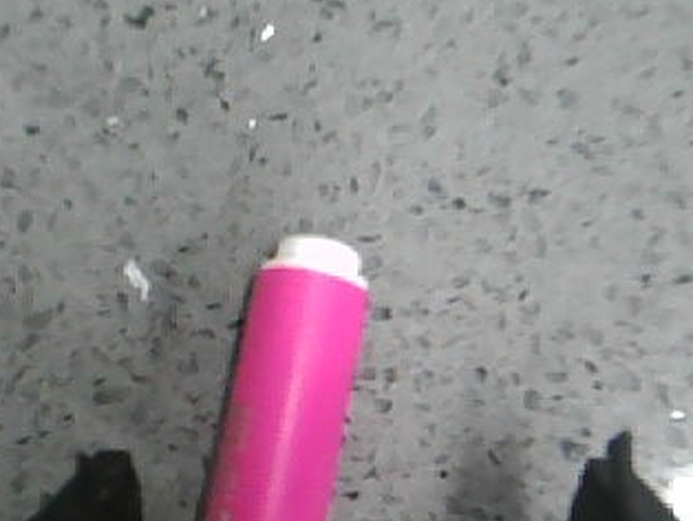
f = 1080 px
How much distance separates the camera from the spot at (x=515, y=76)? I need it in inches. 6.5 in
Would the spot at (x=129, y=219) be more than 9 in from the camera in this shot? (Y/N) N
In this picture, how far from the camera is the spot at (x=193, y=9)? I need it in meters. 0.171 m
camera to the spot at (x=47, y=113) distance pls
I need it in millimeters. 168 mm
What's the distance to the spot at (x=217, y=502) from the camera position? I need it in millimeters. 140 mm
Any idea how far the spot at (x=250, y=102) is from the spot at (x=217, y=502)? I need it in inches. 2.4 in
